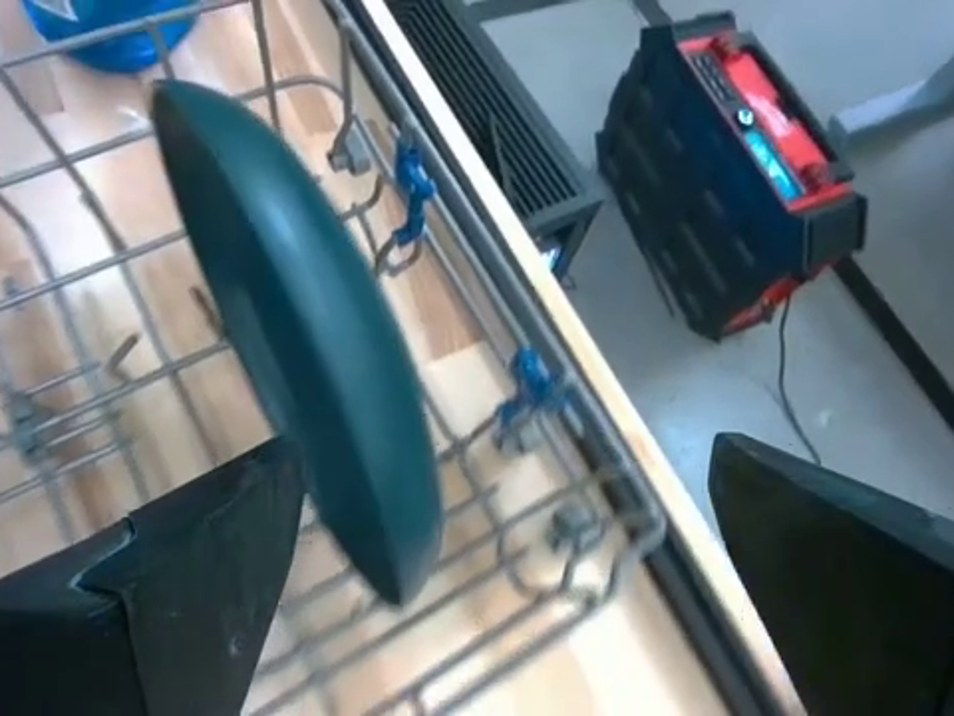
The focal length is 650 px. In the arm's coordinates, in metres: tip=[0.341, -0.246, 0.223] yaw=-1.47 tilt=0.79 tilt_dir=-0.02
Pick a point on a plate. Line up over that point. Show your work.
Plate: at (313, 358)
Spot straight below the gripper: (434, 583)
Error right in the image ≈ -0.044 m
Error up in the image ≈ 0.035 m
Image right, in the arm's axes = (cos(yaw), sin(yaw)) = (cos(-1.47), sin(-1.47)) = (0.101, -0.995)
Image up, in the arm's axes = (-sin(yaw), cos(yaw)) = (0.995, 0.101)
Move = error right × image right + error up × image up = -0.044 × (0.101, -0.995) + 0.035 × (0.995, 0.101) = (0.030, 0.047) m
Target = tip + move = (0.341, -0.246) + (0.030, 0.047) = (0.371, -0.199) m
Length of the move = √(0.030² + 0.047²) = 0.056 m
Lined up before moving (within 0.02 m)? 0.056 ≥ 0.02, so no
